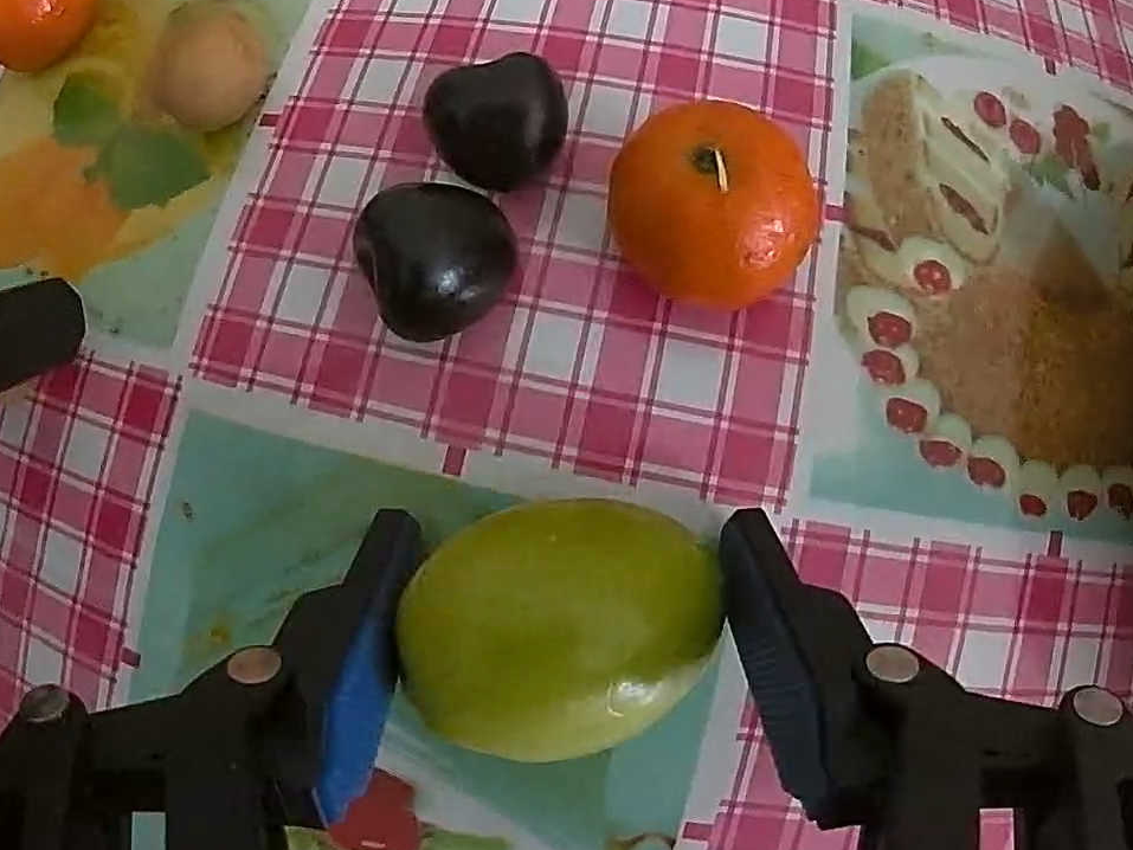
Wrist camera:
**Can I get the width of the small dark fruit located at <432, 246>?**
2.6 centimetres

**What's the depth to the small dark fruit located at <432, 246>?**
11.7 centimetres

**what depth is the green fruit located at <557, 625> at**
8.8 centimetres

